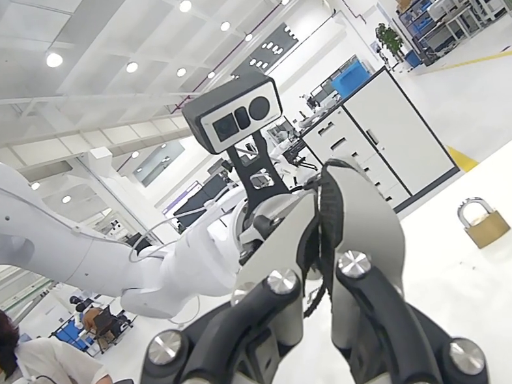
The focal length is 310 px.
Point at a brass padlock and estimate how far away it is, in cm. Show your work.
Position in the image: (490, 227)
Endpoints: (466, 231), (493, 210)
Size in pixels = sqrt((493 - 466)^2 + (231 - 210)^2) = 34 px
Physical size ≈ 4.1 cm
Distance = focal length * physical size / size in pixels = 310 * 4.1 / 34 = 37.4 cm
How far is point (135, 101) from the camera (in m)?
5.850
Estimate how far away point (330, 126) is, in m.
2.638
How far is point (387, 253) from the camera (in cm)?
9.5
